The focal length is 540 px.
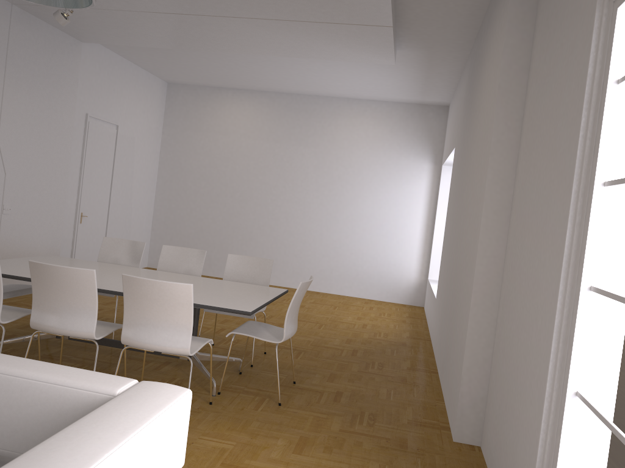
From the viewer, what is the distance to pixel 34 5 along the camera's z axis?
5.91 m

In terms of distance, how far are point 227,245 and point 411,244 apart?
3.33 meters

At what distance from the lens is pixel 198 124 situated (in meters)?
10.1

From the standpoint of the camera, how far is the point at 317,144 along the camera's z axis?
9.70 meters

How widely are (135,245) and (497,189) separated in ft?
12.0

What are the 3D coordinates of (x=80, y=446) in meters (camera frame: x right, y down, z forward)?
(-0.55, 0.53, 1.27)

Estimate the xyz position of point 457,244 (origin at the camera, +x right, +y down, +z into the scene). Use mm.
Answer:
(1354, 206, 5056)

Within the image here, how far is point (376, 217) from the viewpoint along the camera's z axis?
31.3ft

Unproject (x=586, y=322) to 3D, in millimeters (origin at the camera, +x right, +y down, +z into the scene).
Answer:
(1057, 387, 2089)

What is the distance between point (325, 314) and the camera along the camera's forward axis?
768 centimetres

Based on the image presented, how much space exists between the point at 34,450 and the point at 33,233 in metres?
6.21

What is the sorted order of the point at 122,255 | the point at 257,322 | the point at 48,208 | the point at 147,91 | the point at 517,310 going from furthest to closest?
the point at 147,91 > the point at 48,208 > the point at 122,255 > the point at 257,322 > the point at 517,310

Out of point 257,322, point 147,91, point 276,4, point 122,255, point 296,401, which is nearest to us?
point 296,401

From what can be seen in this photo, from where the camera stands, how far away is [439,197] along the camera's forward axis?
9.12 m

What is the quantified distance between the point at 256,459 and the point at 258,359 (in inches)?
78.8

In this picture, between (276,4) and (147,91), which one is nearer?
(276,4)

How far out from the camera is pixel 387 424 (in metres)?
3.88

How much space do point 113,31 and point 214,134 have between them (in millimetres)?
3591

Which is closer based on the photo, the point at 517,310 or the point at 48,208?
the point at 517,310

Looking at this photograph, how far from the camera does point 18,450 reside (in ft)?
5.44

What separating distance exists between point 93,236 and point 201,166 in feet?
8.27

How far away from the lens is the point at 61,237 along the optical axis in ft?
24.0

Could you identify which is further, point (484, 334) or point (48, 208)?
point (48, 208)
